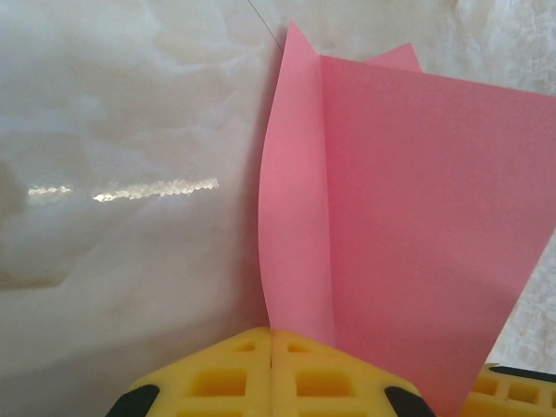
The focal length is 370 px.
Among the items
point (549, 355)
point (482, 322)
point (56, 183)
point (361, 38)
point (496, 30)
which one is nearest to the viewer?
point (56, 183)

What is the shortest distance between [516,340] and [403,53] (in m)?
0.258

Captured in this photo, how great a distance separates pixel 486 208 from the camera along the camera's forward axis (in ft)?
0.290

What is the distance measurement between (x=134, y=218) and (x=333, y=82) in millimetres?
68

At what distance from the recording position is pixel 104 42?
0.071 m

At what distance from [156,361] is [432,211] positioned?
77 mm

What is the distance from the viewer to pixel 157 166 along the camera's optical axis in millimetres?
81

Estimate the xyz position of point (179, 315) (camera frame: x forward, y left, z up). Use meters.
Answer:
(0.086, 0.024, -0.025)

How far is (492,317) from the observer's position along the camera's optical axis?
0.297 ft

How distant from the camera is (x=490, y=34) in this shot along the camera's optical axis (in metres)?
0.217

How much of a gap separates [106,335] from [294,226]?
5.5 centimetres

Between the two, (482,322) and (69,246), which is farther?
(482,322)

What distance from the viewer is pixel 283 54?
0.104 metres

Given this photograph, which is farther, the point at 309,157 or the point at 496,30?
the point at 496,30

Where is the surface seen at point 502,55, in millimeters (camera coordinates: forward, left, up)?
(233, -142, 97)

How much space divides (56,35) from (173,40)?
0.079 ft

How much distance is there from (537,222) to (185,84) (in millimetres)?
87

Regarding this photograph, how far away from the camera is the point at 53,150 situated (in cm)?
6.6

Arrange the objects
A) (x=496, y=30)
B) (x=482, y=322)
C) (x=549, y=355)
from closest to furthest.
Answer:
(x=482, y=322), (x=496, y=30), (x=549, y=355)

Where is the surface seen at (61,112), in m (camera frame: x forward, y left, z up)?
(0.067, 0.040, 0.018)

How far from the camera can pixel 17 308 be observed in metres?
0.063

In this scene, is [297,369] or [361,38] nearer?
[297,369]

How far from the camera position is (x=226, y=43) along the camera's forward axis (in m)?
0.091
